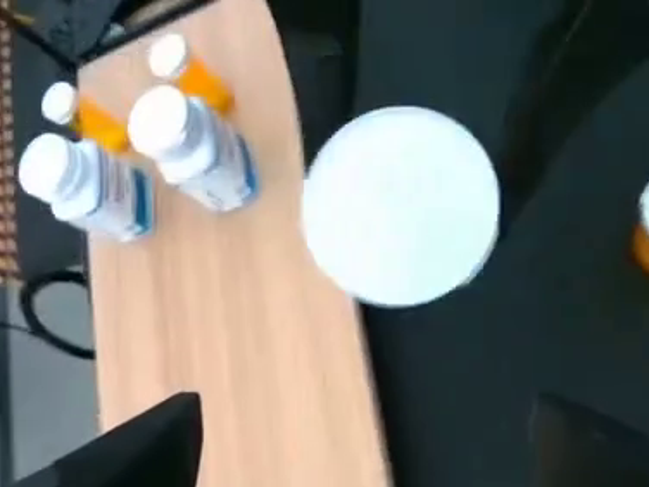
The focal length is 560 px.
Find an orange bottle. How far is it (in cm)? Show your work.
Position in the image: (176, 66)
Endpoints: (154, 42), (224, 111)
Size in the image = √((224 - 154)² + (111 - 42)²) = 98 px
Real size ≈ 6.2 cm
Distance = focal length · real size / size in the image = 560 · 6.2 / 98 = 35.4 cm
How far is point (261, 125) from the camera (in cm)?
37.2
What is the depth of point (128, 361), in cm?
38.3
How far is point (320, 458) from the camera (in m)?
0.321
